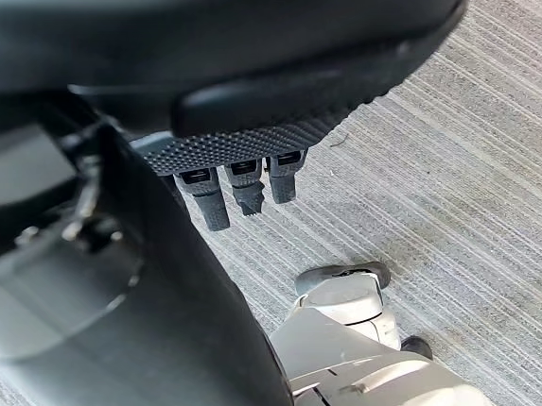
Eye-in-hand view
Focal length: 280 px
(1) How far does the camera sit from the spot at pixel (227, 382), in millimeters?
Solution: 78
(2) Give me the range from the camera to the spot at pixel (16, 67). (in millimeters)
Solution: 43
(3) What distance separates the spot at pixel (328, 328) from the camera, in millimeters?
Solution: 242
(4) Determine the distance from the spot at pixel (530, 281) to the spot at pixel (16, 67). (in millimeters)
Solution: 724
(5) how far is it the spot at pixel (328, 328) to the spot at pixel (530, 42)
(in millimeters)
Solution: 711
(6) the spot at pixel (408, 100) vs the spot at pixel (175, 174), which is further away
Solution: spot at pixel (408, 100)
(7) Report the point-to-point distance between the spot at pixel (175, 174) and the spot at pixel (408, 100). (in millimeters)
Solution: 617
